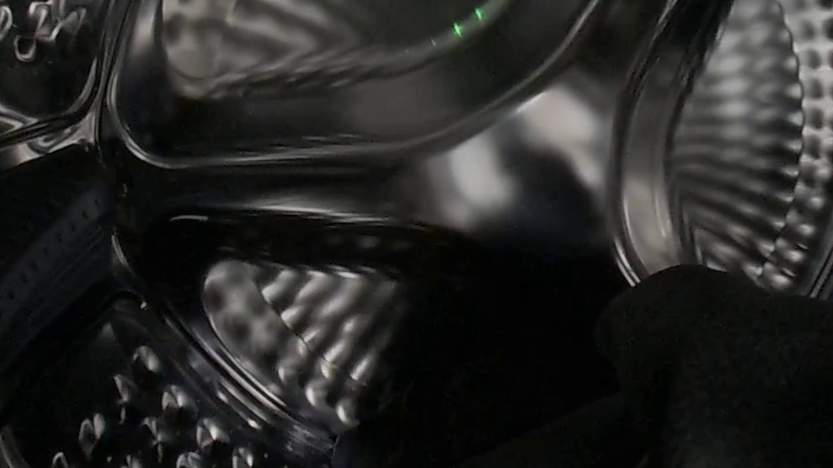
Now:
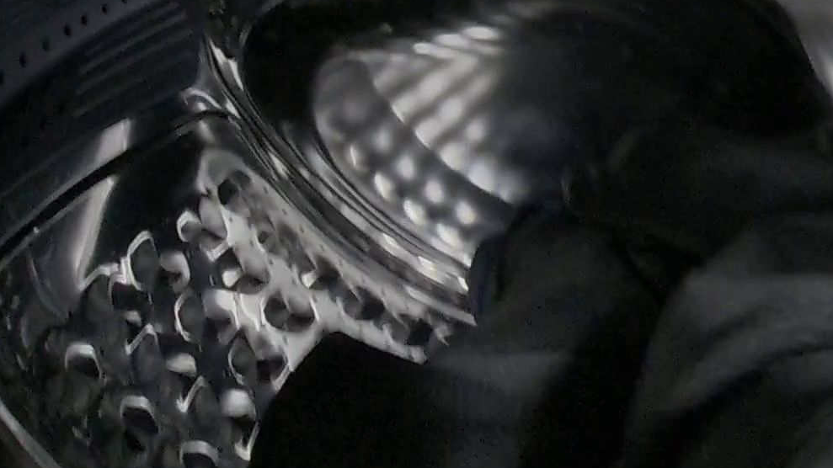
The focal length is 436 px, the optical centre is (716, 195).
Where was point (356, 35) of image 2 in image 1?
[239, 247]
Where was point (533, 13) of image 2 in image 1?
[381, 265]
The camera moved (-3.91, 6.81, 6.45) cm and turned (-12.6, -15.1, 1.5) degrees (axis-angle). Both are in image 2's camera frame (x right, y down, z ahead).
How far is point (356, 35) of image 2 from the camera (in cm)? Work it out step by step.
In image 1: (239, 247)
Lens distortion: too large to triangulate
Estimated depth ≈ 15.3 cm
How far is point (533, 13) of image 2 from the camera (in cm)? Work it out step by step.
In image 1: (381, 265)
Lens distortion: too large to triangulate
Estimated depth ≈ 16.4 cm
